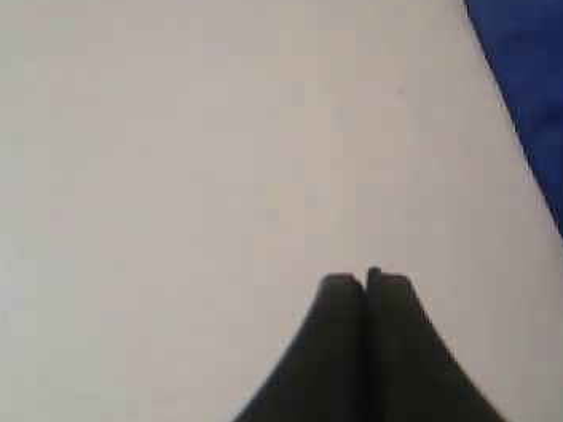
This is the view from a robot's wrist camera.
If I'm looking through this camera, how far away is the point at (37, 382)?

I'd say 16.0 in.

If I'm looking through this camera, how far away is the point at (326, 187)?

I'd say 18.3 in.

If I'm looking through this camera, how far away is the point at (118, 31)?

I'd say 22.2 in.

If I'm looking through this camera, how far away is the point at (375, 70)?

I'd say 20.6 in.

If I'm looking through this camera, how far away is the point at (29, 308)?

I'd say 17.0 in.

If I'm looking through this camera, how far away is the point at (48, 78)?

I'd say 21.1 in.

